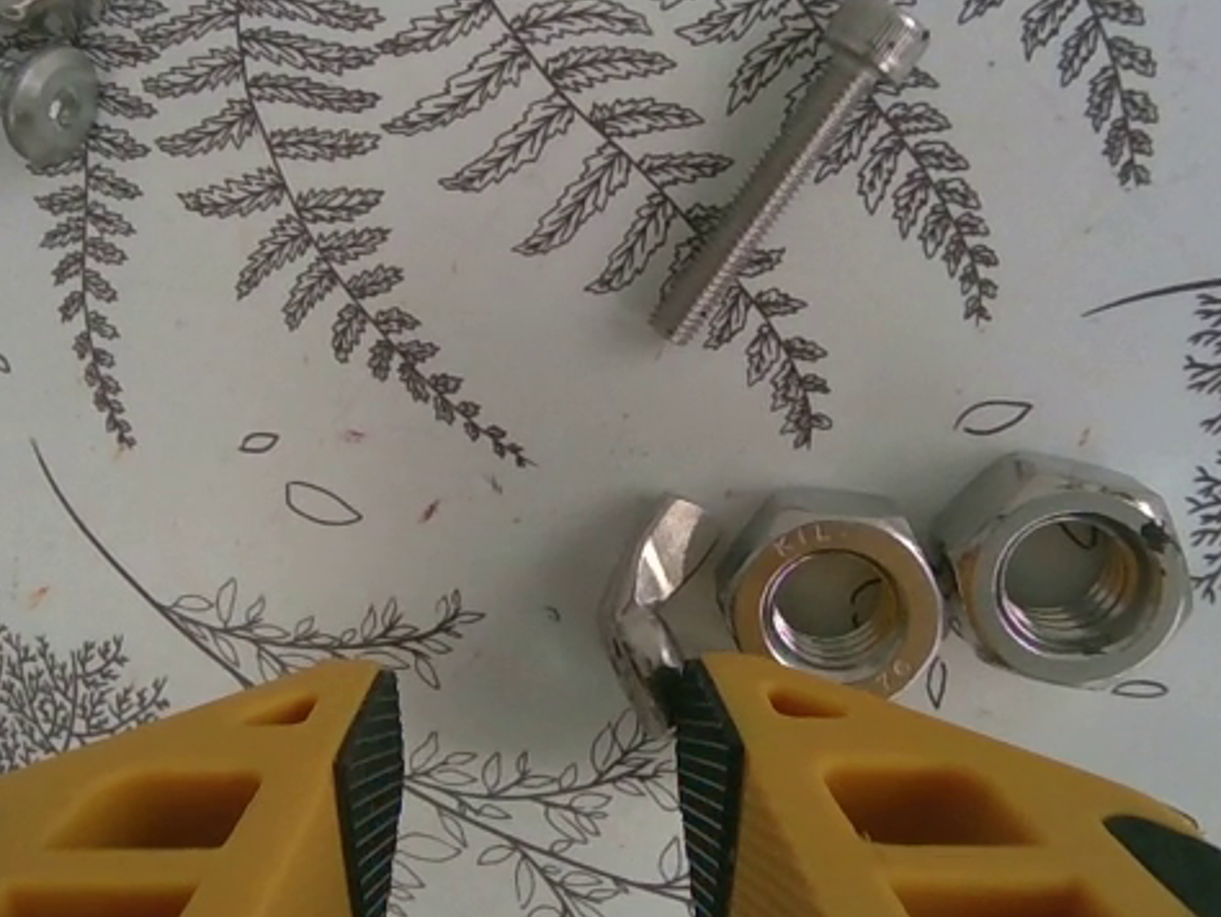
After a left-right flip of the picture, where would the screw at [874, 42] sit relative to the silvery hex nut at [1062, 547]: right or left? Return JSON.

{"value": "right"}

If the gripper is at the image centre, which way, right or left, must it move in the image to reach the screw at [874, 42]? Return JSON.

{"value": "right"}

Which side of the photo, bottom or top, should a crop start from so that the screw at [874, 42] disappears before the shiny silver nut at [828, 591]? Return JSON.

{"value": "top"}

To pass between the shiny silver nut at [828, 591] and the silvery hex nut at [1062, 547] without going around either, which side of the shiny silver nut at [828, 591] should the fingers skim past, left or right? Return JSON.

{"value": "right"}

If the camera swivels sideways, in which direction, right or left, is the shiny silver nut at [828, 591] lost before it is ever centred? Return JSON.

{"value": "left"}

